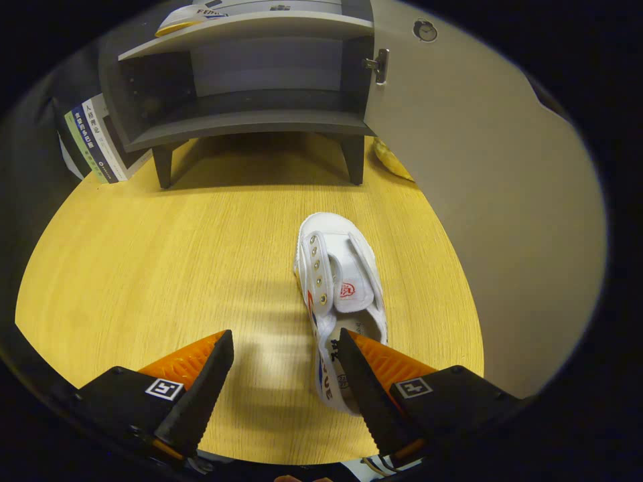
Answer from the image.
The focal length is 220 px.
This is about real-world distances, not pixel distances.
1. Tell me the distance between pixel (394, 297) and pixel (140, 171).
About 22.0 in apart.
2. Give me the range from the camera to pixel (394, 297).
Pixel (394, 297) sits about 9.2 in away.
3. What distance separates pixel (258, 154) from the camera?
Looks like 14.8 in.
